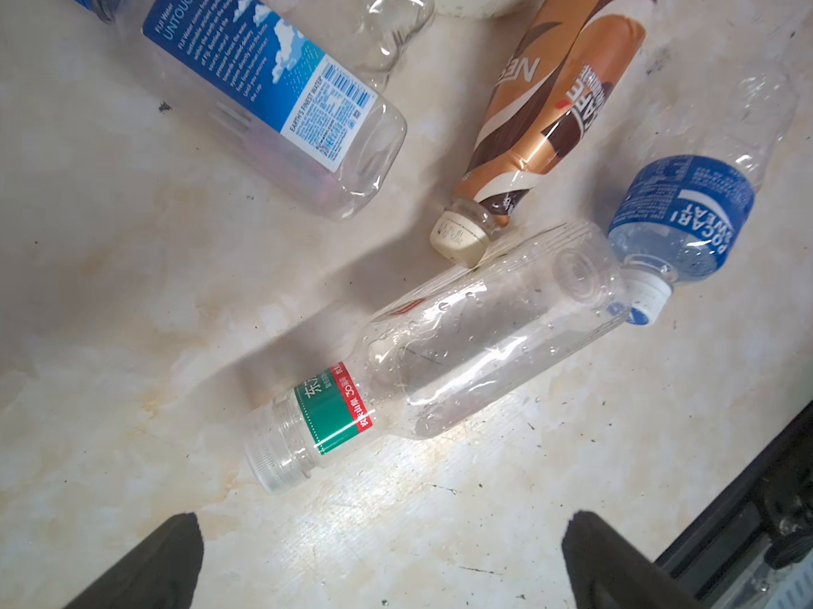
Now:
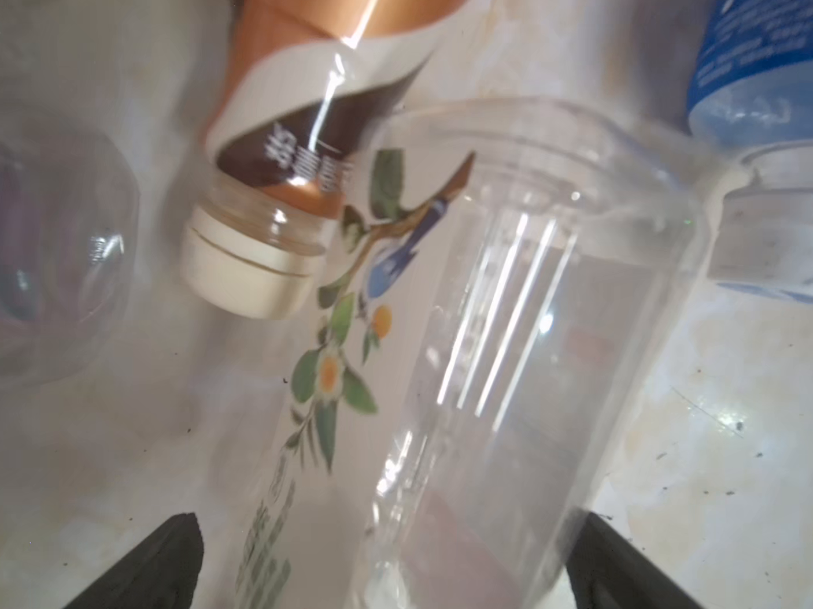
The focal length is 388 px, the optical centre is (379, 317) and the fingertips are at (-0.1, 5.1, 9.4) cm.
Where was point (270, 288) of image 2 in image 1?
[475, 244]
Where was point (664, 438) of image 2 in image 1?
[568, 393]
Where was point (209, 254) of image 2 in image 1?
[455, 226]
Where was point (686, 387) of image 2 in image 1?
[583, 369]
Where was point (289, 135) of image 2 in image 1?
[509, 198]
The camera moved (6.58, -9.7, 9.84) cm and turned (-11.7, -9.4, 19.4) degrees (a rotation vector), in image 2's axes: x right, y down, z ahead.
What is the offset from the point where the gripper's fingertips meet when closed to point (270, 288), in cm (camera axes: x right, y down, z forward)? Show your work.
Same point in image 1: (475, 244)
Lens distortion: small, but non-square pixels can throw off triangulation
Depth: about 9.4 cm
Right of the camera = (x - centre x) * depth / focal length = (270 - 379) * 9.4 / 388 = -2.6 cm
Down from the camera = (y - centre y) * depth / focal length = (288 - 317) * 9.4 / 388 = -0.7 cm
Offset = (right, down, depth) - fingertips = (-2.6, -0.7, 9.4) - (-0.1, 5.1, 9.4) = (-2.5, -5.8, 0.0) cm
Between the fingers? no
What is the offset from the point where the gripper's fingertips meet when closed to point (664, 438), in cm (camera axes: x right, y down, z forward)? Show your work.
Same point in image 1: (568, 393)
Lens distortion: small
Corrected for the turn = (568, 393) rotated by (11.7, 9.4, -19.4) degrees = (656, 233)
Disparity in y = 233 - 438 = -205 px
Pixels from centre = 233 - 317 = -84 px
Depth = (focal length * move down - pixels from centre * move ahead) / disparity = (388 * (-9.7) - (-84) * 9.84) / (-205) = (-3763.6 - (-826.56)) / (-205) = -2937.04 / (-205) = 14.3 cm
Right of the camera: about 10.5 cm
Down from the camera: about 4.2 cm
Offset = (right, down, depth) - fingertips = (10.5, 4.2, 14.3) - (-0.1, 5.1, 9.4) = (10.6, -0.9, 4.9) cm
Between the fingers? no
